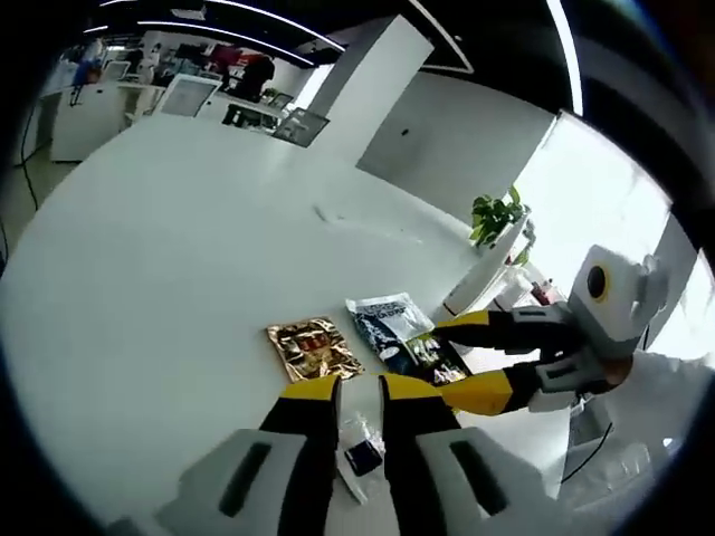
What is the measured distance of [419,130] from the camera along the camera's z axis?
112.78 inches

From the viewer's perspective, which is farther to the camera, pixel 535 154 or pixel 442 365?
pixel 535 154

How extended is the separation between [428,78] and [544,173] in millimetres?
2370

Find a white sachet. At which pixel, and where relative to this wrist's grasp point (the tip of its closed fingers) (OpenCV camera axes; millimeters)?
[360, 451], offset (1, 71, -2)

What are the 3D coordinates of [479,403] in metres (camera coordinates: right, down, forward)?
(0.069, 0.079, 0.110)

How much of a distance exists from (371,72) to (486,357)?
9.493ft

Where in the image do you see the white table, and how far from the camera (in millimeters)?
[168, 279], 143 millimeters

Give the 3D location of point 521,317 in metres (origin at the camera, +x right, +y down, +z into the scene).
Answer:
(0.133, 0.041, 0.162)

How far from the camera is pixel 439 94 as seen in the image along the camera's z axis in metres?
2.630

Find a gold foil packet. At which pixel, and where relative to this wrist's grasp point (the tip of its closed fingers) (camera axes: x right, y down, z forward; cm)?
(312, 348), offset (-3.6, 1.2, 5.1)

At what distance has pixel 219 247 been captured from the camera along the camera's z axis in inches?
8.02

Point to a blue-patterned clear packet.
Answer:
(385, 316)

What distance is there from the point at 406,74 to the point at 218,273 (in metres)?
3.152

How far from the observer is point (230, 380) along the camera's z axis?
12.1 cm

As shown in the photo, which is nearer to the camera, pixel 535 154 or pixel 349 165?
pixel 349 165

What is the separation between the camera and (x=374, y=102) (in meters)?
2.299

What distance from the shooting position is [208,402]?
0.331 feet

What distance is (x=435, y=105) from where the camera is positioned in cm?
268.9

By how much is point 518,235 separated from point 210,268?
0.314 metres

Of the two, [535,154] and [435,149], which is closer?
[535,154]

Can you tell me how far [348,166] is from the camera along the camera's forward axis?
0.943m

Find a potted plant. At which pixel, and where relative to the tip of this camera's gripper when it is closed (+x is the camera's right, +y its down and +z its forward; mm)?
(498, 218), offset (601, -271, 770)
